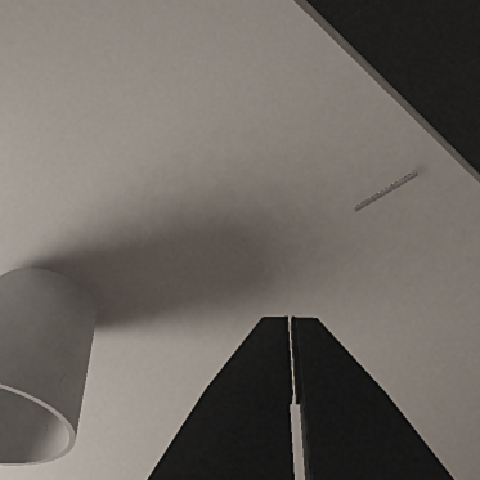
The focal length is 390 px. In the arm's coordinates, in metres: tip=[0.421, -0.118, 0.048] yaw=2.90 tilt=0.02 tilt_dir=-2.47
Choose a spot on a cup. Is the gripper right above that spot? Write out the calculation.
Cup: pixel (7, 350)
Where the gripper would land: (276, 164)
Gap right in the image ≈ -0.123 m
Gap up in the image ≈ -0.065 m
Image right, in the arm's axes = (cos(yaw), sin(yaw)) = (cos(2.90), sin(2.90)) = (-0.971, 0.239)
Image up, in the arm's axes = (-sin(yaw), cos(yaw)) = (-0.239, -0.971)
Move = gap right × image right + gap up × image up = -0.123 × (-0.971, 0.239) + (-0.065) × (-0.239, -0.971) = (0.135, 0.034) m
Target = tip + move = (0.421, -0.118) + (0.135, 0.034) = (0.556, -0.084) m
Distance to move = √(0.135² + 0.034²) = 0.139 m
Lined up (within 0.02 m)? 0.139 ≥ 0.02, so no
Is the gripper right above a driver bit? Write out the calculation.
Driver bit: pixel (385, 191)
Where the gripper would land: (276, 164)
Gap right in the image ≈ 0.055 m
Gap up in the image ≈ -0.013 m
Image right, in the arm's axes = (cos(yaw), sin(yaw)) = (cos(2.90), sin(2.90)) = (-0.971, 0.239)
Image up, in the arm's axes = (-sin(yaw), cos(yaw)) = (-0.239, -0.971)
Move = gap right × image right + gap up × image up = 0.055 × (-0.971, 0.239) + (-0.013) × (-0.239, -0.971) = (-0.050, 0.026) m
Target = tip + move = (0.421, -0.118) + (-0.050, 0.026) = (0.371, -0.092) m
Distance to move = √((-0.050)² + 0.026²) = 0.056 m
Lined up (within 0.02 m)? 0.056 ≥ 0.02, so no
